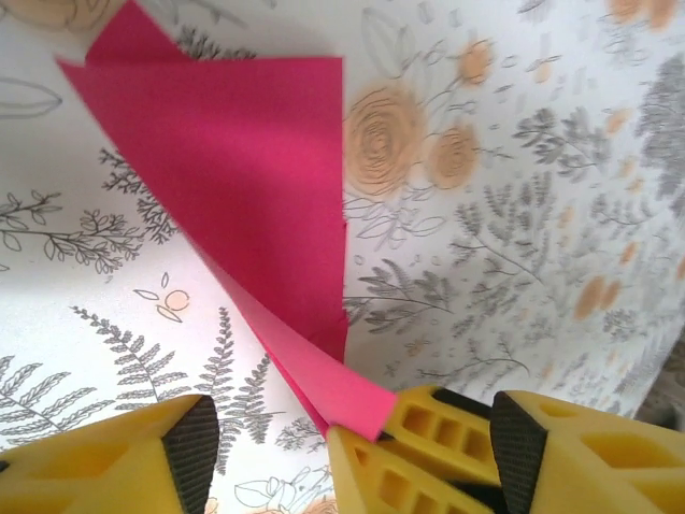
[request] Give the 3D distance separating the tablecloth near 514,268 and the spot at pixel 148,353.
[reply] 20.0 centimeters
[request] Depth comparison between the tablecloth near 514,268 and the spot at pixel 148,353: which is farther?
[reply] the tablecloth near 514,268
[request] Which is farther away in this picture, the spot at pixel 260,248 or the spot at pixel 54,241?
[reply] the spot at pixel 260,248
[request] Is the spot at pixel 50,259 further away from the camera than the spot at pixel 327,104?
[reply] no
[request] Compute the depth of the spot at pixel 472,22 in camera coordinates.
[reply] 16.1 centimeters
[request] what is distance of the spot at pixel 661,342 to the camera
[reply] 51.5 centimeters
